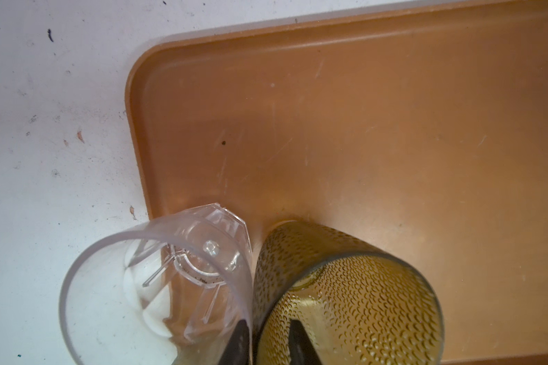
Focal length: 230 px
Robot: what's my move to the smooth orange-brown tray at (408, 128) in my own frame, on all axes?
10.2 cm to the right, 5.8 cm up and 10.9 cm forward
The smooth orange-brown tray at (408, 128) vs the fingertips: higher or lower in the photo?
higher
